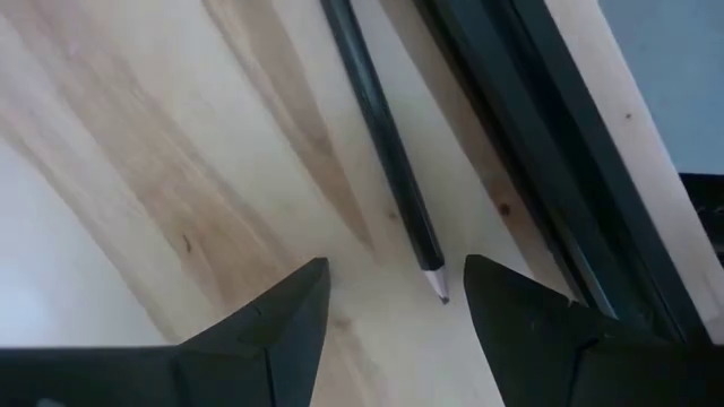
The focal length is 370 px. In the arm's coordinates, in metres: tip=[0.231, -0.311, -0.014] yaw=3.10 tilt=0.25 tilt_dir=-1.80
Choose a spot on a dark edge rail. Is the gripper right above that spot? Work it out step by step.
Dark edge rail: at (532, 147)
Going straight down, the gripper lands at: (394, 265)
Error right in the image ≈ 0.037 m
Error up in the image ≈ 0.035 m
Image right, in the arm's axes = (cos(yaw), sin(yaw)) = (cos(3.10), sin(3.10)) = (-0.999, 0.042)
Image up, in the arm's axes = (-sin(yaw), cos(yaw)) = (-0.042, -0.999)
Move = error right · image right + error up · image up = 0.037 · (-0.999, 0.042) + 0.035 · (-0.042, -0.999) = (-0.038, -0.033) m
Target = tip + move = (0.231, -0.311) + (-0.038, -0.033) = (0.193, -0.344) m
Length of the move = √((-0.038)² + (-0.033)²) = 0.050 m
Lined up (within 0.02 m)? 0.050 ≥ 0.02, so no
